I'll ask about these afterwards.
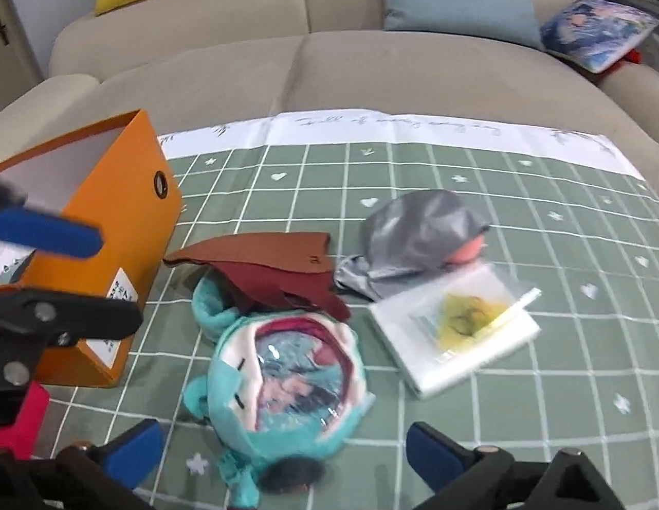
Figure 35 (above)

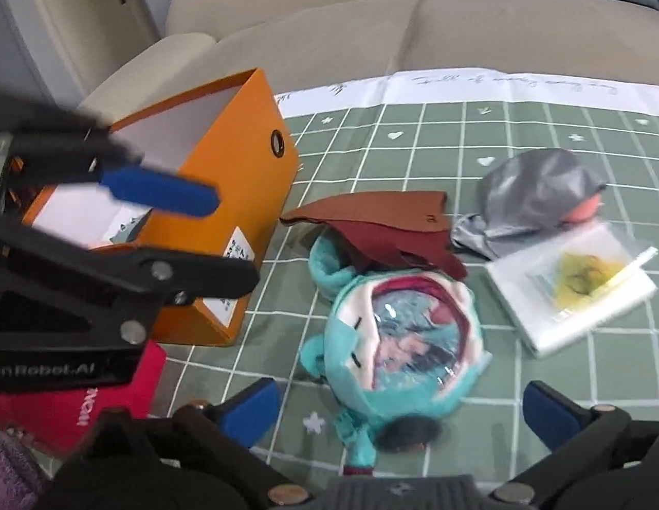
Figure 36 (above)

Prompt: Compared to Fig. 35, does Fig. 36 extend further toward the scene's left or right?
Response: left

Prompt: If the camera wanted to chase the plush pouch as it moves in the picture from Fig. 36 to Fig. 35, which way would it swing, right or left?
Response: left

